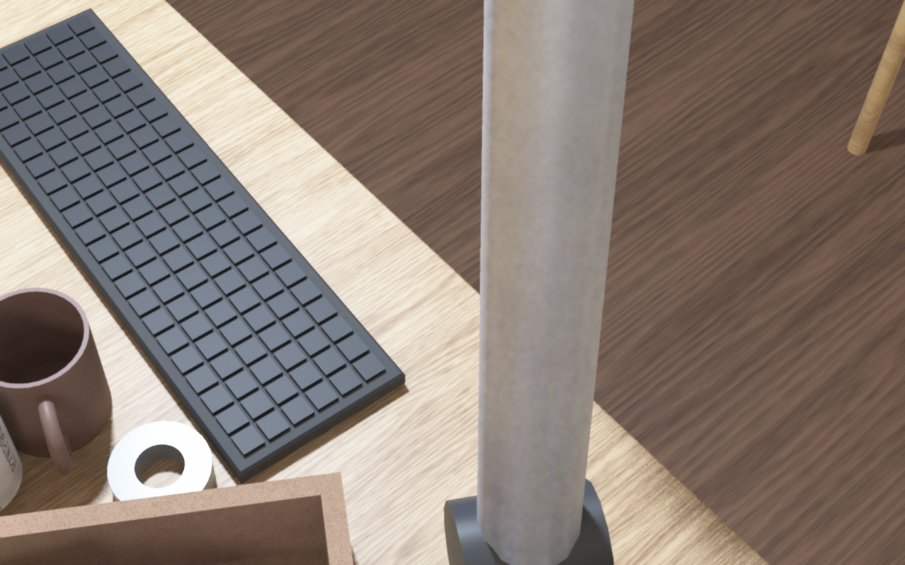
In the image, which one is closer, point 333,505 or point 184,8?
point 333,505

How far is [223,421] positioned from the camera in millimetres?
905

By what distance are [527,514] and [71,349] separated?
38.3cm

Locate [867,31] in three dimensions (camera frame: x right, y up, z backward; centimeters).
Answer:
(67.1, 40.6, -226.0)

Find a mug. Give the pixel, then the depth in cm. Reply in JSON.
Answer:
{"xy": [39, 354], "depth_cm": 93.2}

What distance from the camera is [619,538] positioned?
884 millimetres

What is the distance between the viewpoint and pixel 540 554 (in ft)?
2.341

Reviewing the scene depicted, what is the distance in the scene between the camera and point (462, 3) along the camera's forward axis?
2.269 meters

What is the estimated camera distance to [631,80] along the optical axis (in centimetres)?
217.8

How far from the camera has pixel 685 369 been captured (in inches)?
73.48

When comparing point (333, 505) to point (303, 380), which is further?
point (303, 380)

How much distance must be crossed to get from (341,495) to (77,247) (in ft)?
1.001

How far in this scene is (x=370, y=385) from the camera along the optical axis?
929 millimetres

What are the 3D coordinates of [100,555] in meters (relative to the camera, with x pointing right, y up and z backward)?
(-0.208, -0.162, -0.828)

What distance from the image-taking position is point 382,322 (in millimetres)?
976

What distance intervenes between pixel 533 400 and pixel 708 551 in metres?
0.305

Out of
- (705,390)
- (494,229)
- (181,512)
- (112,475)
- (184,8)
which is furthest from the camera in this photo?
(184,8)

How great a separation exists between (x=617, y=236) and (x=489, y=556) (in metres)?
1.308
